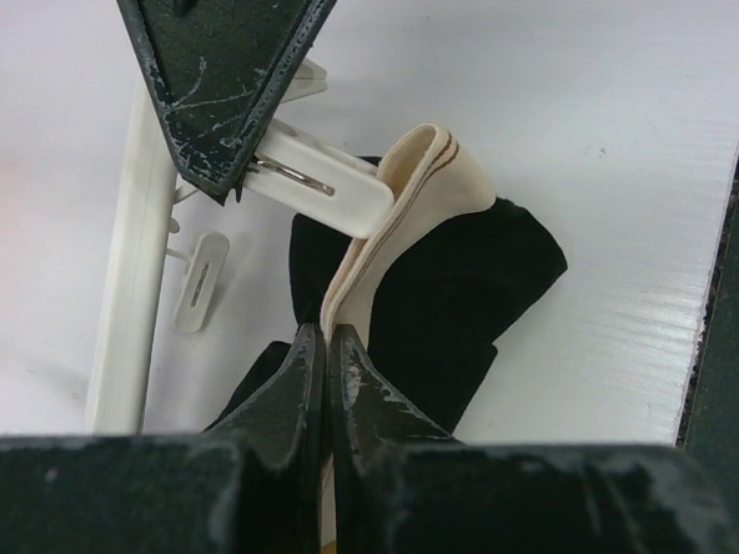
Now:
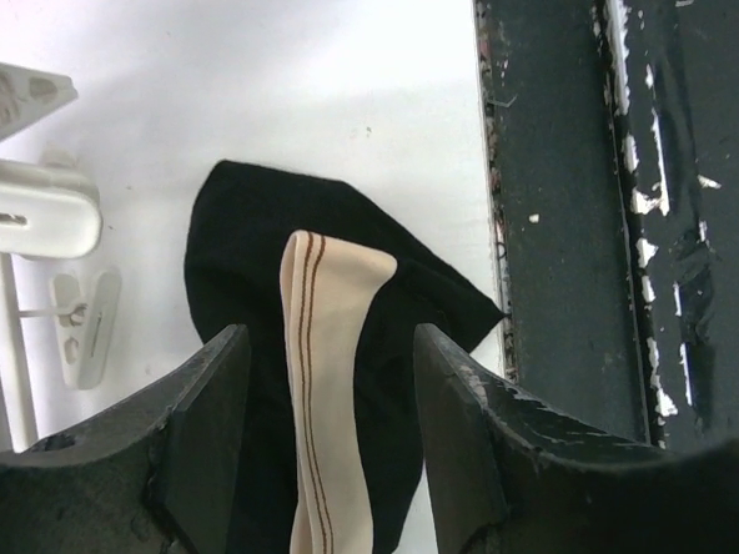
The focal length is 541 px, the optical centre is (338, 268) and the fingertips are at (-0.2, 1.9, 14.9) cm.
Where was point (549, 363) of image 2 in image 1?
[728, 443]
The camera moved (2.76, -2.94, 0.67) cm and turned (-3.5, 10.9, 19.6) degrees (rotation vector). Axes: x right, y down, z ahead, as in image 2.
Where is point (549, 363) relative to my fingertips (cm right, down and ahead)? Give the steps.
Same point in image 1: (728, 443)
Lens distortion: small
Corrected for the turn = (728, 443) rotated by (3.5, -10.9, -19.6) degrees = (613, 283)
Parallax in y = 283 - 363 = -80 px
Pixels from centre = 283 - 268 = 15 px
Depth = (focal length * move down - pixels from centre * move ahead) / parallax = (541 * (-2.94) - 15 * 0.67) / (-80) = (-1590.54 - 10.05) / (-80) = -1600.59 / (-80) = 20.0 cm
Right of the camera = (x - centre x) * depth / focal length = (549 - 338) * 20.0 / 541 = 7.8 cm
Down from the camera = (y - centre y) * depth / focal length = (363 - 268) * 20.0 / 541 = 3.5 cm
From the fingertips = (right, down, depth) - fingertips = (7.8, 3.5, 20.0) - (-0.2, 1.9, 14.9) = (8.0, 1.6, 5.1) cm
Between the fingers? no
